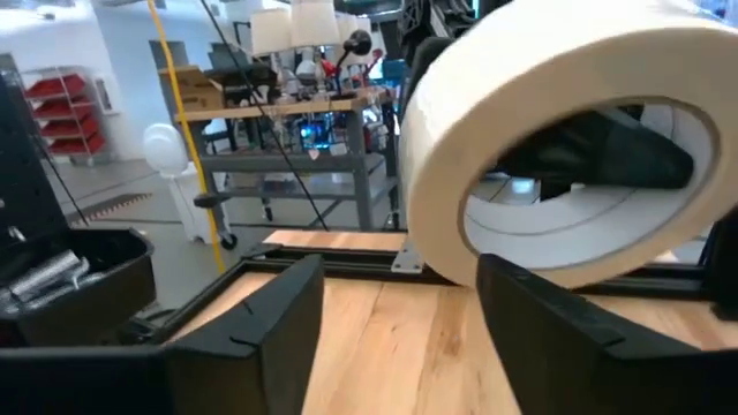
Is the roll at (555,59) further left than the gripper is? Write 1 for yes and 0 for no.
0

